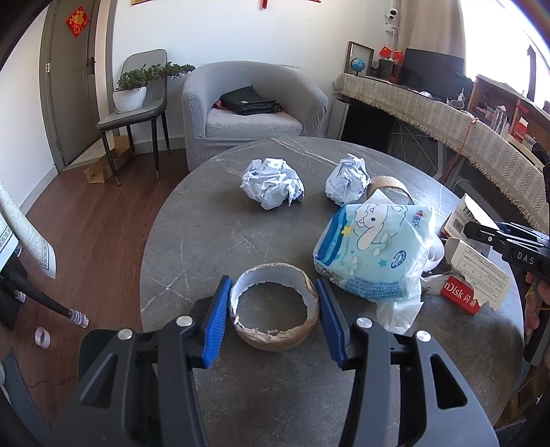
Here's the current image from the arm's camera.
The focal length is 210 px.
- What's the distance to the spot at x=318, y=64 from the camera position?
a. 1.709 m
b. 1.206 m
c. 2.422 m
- b
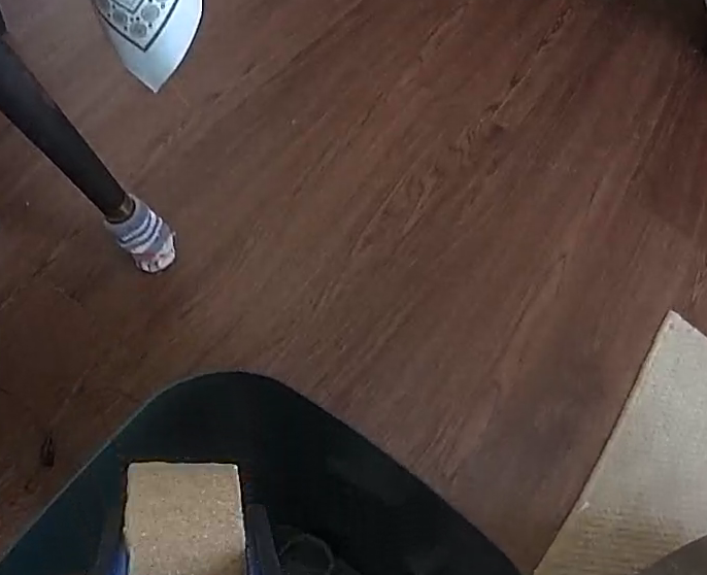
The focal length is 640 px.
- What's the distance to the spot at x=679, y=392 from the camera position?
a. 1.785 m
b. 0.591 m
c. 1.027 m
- b
